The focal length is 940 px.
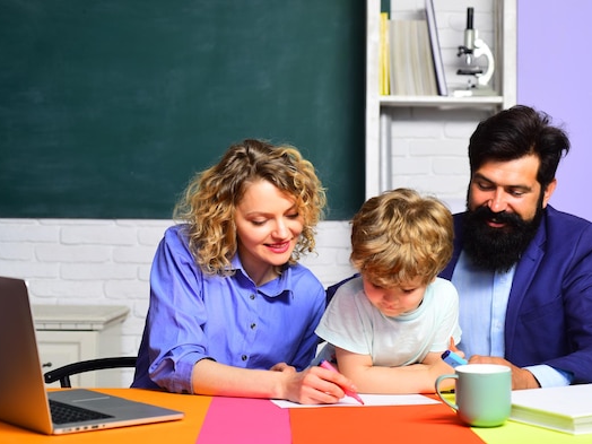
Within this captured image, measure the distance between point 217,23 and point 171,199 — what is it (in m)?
0.73

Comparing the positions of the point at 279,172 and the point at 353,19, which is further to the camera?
the point at 353,19

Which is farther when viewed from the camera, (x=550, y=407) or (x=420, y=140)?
(x=420, y=140)

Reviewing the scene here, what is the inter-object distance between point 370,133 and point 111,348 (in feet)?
4.18

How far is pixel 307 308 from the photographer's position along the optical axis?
7.36ft

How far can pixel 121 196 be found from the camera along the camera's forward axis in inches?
150

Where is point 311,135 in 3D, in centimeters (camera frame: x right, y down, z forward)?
(6, -35, 378)

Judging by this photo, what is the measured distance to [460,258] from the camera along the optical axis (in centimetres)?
245

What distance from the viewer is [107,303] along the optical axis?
3812 millimetres

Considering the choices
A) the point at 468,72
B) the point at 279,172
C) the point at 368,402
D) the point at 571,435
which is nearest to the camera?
the point at 571,435

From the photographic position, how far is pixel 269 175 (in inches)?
82.0

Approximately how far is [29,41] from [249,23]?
88cm

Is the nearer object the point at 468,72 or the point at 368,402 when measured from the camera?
the point at 368,402

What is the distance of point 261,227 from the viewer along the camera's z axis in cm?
207

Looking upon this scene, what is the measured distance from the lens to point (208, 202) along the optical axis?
2130 mm

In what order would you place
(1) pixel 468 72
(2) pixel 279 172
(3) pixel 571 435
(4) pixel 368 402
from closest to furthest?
1. (3) pixel 571 435
2. (4) pixel 368 402
3. (2) pixel 279 172
4. (1) pixel 468 72

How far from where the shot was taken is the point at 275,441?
148 centimetres

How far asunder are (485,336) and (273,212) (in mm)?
668

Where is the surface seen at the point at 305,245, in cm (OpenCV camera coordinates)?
(2, 6, 225)

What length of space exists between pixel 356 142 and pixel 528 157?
1464 mm

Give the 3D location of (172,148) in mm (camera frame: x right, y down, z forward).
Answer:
(-498, -296, 3801)

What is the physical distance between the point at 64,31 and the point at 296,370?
2156mm

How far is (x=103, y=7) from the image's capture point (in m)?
3.78
